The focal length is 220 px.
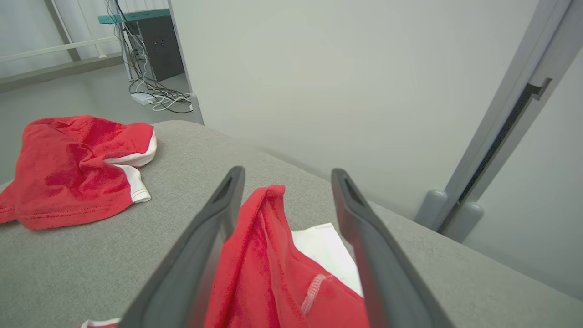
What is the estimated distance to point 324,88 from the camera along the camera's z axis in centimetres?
54.0

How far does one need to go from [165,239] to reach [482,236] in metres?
0.598

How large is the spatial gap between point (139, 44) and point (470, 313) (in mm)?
2209

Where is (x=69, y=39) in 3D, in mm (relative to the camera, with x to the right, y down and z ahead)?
(-2213, -1213, 2102)

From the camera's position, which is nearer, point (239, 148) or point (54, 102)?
point (239, 148)

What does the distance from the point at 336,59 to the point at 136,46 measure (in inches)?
74.80

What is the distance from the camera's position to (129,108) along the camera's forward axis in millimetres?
1439

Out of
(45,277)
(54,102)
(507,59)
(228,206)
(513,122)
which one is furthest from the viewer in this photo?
(54,102)

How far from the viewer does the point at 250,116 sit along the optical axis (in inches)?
30.94

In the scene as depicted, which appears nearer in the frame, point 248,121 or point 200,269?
point 200,269

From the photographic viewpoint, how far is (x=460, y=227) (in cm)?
47.2

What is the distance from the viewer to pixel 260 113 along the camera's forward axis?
739mm

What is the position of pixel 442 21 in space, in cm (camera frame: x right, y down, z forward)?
(24.2, -22.3, 34.5)

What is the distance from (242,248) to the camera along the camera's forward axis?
166mm

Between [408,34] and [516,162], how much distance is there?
29.0 cm

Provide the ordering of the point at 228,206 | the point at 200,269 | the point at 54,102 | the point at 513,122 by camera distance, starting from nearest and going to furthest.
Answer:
the point at 200,269
the point at 228,206
the point at 513,122
the point at 54,102

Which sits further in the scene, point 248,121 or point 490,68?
point 248,121

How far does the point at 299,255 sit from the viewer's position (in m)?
0.208

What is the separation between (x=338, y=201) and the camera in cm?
9.3

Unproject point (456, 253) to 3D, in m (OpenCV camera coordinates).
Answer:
(0.187, 0.104, 0.246)

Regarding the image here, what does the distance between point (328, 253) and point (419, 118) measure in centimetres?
34.7

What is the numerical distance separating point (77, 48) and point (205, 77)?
247.8 centimetres

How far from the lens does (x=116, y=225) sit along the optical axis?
0.254 m
